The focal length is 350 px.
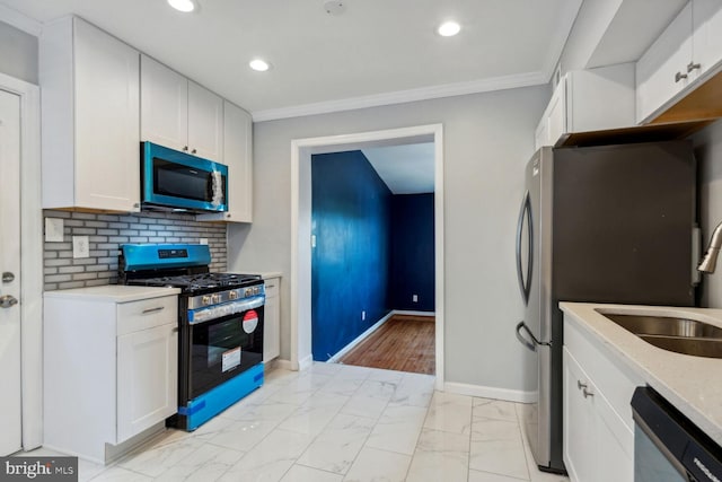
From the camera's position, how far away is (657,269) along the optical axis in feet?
5.29

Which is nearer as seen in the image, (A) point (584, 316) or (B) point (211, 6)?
(A) point (584, 316)

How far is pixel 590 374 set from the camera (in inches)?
52.2

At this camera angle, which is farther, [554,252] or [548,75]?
[548,75]

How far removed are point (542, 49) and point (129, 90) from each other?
8.69ft

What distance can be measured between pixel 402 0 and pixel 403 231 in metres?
5.27

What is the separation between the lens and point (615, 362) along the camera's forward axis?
1109mm

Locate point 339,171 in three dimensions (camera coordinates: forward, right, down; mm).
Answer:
(4215, -264, -839)

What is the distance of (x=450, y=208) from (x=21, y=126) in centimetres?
277

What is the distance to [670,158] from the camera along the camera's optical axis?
1.60m

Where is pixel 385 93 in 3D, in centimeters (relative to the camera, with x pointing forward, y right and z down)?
(292, 20, -123)

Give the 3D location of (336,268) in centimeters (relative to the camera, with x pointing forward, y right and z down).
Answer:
(413, -29, 32)

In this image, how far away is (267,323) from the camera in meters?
3.11

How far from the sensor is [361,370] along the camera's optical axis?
3328mm

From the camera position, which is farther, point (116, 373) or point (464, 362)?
point (464, 362)

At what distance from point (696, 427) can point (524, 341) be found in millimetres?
1315

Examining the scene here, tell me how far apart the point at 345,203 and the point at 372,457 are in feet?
9.94

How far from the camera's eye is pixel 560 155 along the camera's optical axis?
173 centimetres

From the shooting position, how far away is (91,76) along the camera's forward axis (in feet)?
6.58

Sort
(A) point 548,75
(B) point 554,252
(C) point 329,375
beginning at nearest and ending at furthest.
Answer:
(B) point 554,252
(A) point 548,75
(C) point 329,375

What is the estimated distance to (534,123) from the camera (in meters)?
2.64

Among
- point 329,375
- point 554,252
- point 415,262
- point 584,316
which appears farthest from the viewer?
point 415,262

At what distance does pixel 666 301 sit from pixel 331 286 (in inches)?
115
